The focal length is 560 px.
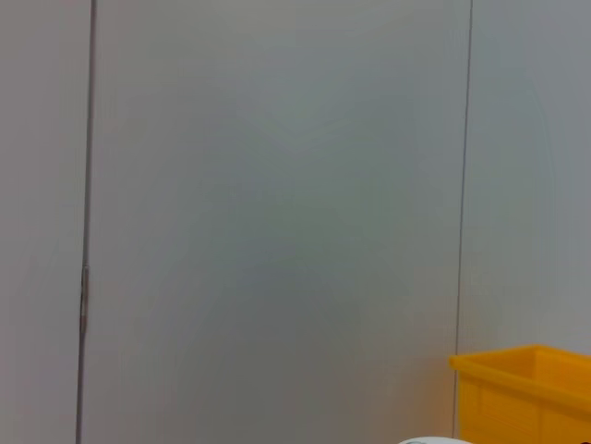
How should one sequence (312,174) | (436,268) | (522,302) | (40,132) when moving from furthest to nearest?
(522,302) > (436,268) > (312,174) > (40,132)

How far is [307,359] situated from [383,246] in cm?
13.3

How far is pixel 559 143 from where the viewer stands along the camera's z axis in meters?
0.73

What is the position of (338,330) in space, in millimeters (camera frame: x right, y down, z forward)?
(45, 98, 520)

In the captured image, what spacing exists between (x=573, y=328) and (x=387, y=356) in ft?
1.21

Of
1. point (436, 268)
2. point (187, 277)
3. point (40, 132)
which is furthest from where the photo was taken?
point (436, 268)

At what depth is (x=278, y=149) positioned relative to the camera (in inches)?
18.72

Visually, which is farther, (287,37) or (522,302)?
(522,302)

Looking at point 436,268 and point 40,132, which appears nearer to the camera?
point 40,132

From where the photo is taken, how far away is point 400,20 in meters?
0.55

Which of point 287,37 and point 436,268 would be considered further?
point 436,268

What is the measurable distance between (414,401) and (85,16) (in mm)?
463

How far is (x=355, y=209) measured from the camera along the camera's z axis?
0.53 meters

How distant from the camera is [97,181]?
1.283ft

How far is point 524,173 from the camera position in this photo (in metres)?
0.69

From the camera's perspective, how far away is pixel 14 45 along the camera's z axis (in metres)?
0.36

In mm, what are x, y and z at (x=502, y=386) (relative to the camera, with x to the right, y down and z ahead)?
(189, 144, 505)

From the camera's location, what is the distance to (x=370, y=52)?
530 mm

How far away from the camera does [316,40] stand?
494 mm

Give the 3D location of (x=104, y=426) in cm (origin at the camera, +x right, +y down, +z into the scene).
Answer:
(-13.1, 14.3, 40.2)

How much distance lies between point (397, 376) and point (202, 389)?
0.708 feet

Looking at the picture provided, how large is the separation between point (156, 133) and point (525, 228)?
482 mm

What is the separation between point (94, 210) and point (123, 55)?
0.364 ft
